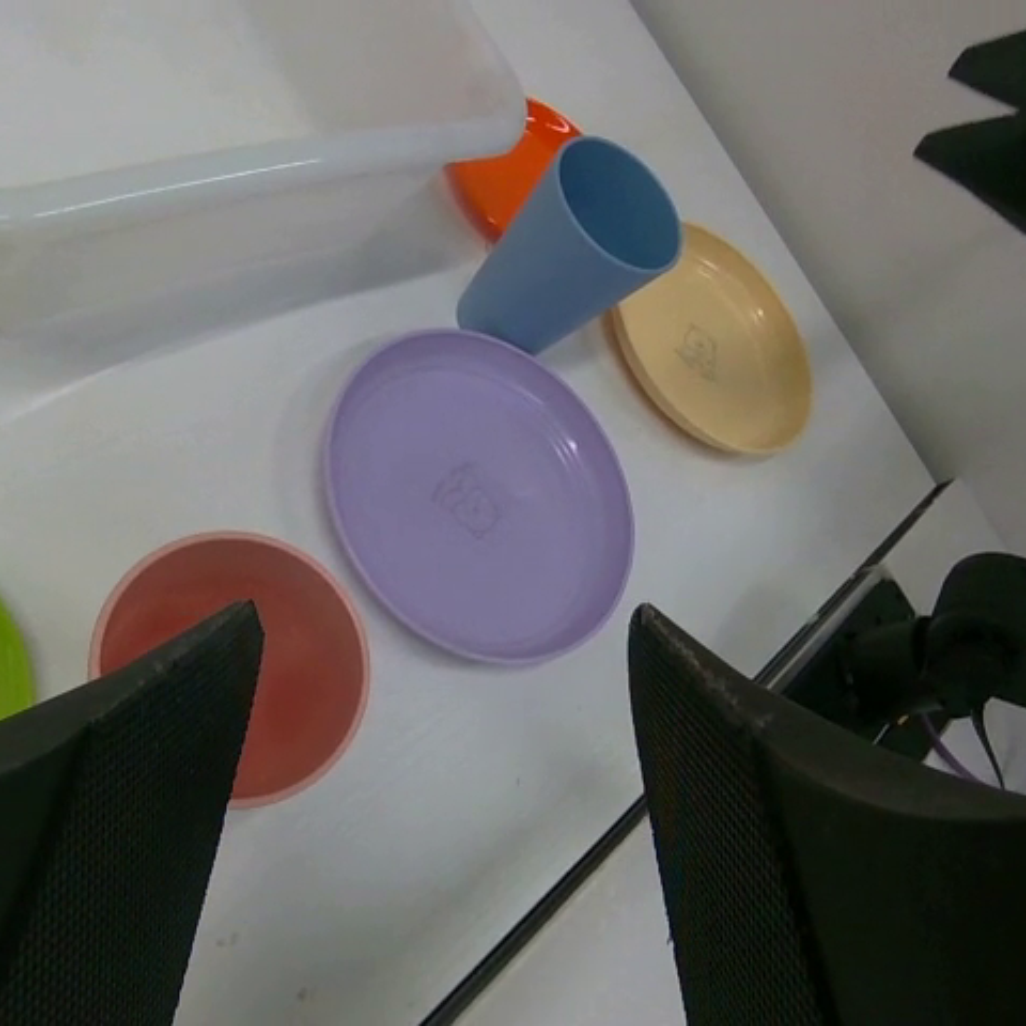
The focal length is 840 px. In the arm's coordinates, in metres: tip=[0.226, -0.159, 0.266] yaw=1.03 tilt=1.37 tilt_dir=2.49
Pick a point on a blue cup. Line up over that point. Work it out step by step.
Blue cup: pixel (573, 278)
Going straight down, the gripper lands at: (153, 792)
Error right in the picture ~ 0.154 m
Error up in the picture ~ 0.268 m
Picture right, in the arm's axes = (cos(yaw), sin(yaw)) = (cos(1.03), sin(1.03)) = (0.515, 0.857)
Picture up, in the arm's axes = (-sin(yaw), cos(yaw)) = (-0.857, 0.515)
Move = error right * picture right + error up * picture up = 0.154 * (0.515, 0.857) + 0.268 * (-0.857, 0.515) = (-0.150, 0.270) m
New position = tip + move = (0.226, -0.159) + (-0.150, 0.270) = (0.076, 0.111) m
Distance to move = sqrt((-0.150)**2 + 0.270**2) = 0.309 m
Lined up already (within 0.02 m)? 0.309 >= 0.02, so no
